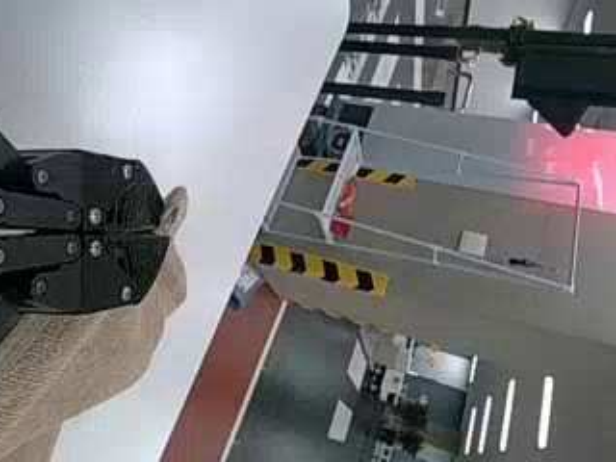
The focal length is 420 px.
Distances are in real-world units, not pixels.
pixel [282, 403] to pixel [559, 347] dist: 8ft
distance camera to pixel [559, 347]: 7ft
pixel [432, 305] depth value: 7ft
foreground pick, pixel [524, 256] vs pixel [76, 47]: Pixel [76, 47]
pixel [541, 83] depth value: 6ft
pixel [282, 403]/pixel [208, 31] closer to camera: Pixel [208, 31]
